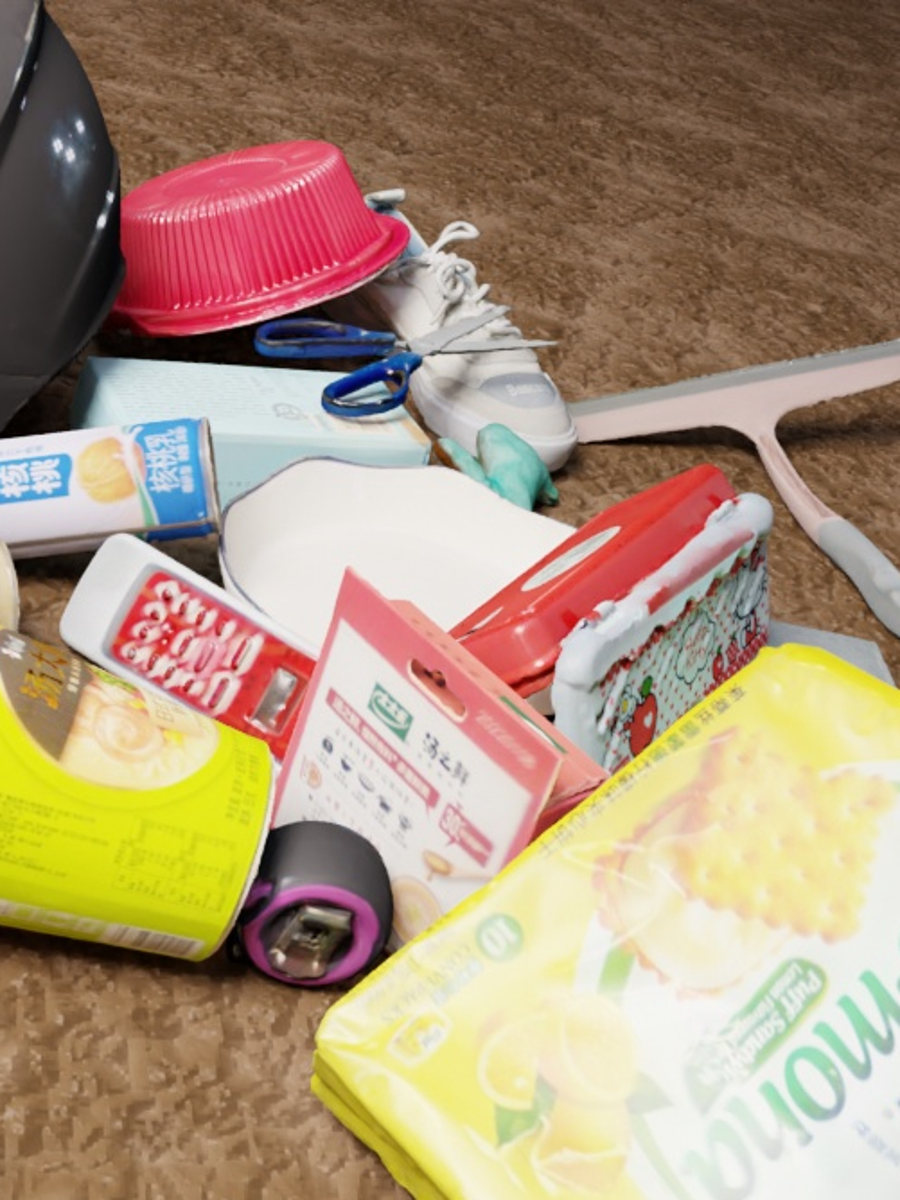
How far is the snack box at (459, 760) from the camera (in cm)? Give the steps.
Edges: (343, 573), (575, 805)
Real span across the view: about 11.9 cm
Apparent span = sqrt((575 - 343)^2 + (805 - 573)^2) = 328 px
Focal length: about 1650 px
Depth = focal length * real span / apparent span = 1650 * 11.9 / 328 = 59.9 cm
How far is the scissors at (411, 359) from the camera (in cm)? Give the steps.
Edges: (266, 357), (543, 340)
Real span across the view: about 14.9 cm
Apparent span = sqrt((543 - 266)^2 + (357 - 340)^2) = 278 px
Depth = focal length * real span / apparent span = 1650 * 14.9 / 278 = 88.4 cm
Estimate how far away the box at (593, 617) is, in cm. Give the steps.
Edges: (531, 703), (769, 504)
Real span across the view: about 12.8 cm
Apparent span = sqrt((769 - 531)^2 + (703 - 504)^2) = 310 px
Depth = focal length * real span / apparent span = 1650 * 12.8 / 310 = 68.1 cm
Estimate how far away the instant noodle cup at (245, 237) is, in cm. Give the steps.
Edges: (114, 311), (407, 227)
Real span across the view: about 17.8 cm
Apparent span = sqrt((407 - 114)^2 + (311 - 227)^2) = 305 px
Depth = focal length * real span / apparent span = 1650 * 17.8 / 305 = 96.3 cm
